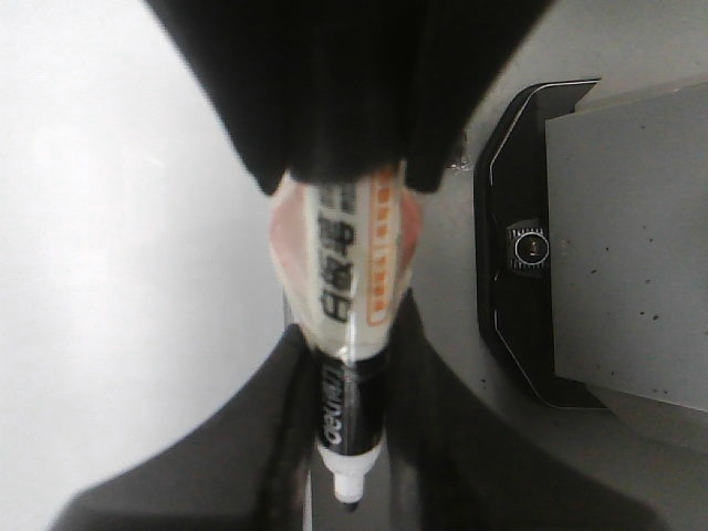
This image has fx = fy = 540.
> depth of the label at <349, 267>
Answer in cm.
9.0
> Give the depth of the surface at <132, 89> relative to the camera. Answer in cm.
24.6
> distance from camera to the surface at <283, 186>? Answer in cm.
9.1
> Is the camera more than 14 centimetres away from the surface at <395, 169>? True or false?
false
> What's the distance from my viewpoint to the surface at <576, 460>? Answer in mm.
854
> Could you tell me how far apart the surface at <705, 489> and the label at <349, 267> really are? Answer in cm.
98.0
